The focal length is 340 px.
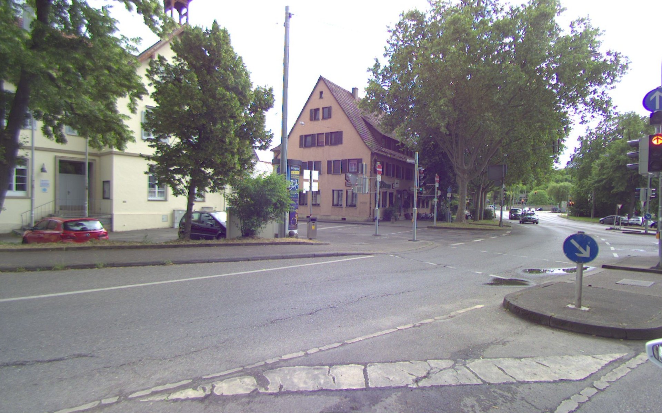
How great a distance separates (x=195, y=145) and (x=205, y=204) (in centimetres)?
1385

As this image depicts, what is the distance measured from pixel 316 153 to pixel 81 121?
972 inches

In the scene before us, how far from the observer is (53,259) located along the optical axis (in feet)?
23.7

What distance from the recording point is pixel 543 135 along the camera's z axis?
1149 inches

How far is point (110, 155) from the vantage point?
20185 millimetres

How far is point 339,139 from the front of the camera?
112 ft

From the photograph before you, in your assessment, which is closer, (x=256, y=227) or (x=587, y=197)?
(x=256, y=227)

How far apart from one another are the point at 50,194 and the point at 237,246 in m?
17.1

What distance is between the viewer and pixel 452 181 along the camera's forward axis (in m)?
36.1

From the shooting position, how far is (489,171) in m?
29.9

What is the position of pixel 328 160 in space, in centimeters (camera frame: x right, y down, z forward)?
(-57, -481, 3485)

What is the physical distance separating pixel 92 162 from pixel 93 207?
2.77 metres

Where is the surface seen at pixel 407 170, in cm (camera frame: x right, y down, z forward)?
(890, -452, 4110)

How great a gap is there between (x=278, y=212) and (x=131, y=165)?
1352 cm

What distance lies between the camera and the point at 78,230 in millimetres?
12271

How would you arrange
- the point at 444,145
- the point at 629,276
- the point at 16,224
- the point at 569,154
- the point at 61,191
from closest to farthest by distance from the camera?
the point at 629,276 → the point at 16,224 → the point at 61,191 → the point at 444,145 → the point at 569,154

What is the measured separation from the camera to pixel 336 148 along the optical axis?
34298 millimetres

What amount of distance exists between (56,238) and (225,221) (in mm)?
5321

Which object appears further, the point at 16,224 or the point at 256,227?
the point at 16,224

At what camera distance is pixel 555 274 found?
813cm

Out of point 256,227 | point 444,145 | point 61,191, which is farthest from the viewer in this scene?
point 444,145

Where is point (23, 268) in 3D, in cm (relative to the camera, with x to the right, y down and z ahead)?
(-630, 117, 689)

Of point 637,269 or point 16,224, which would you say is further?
point 16,224
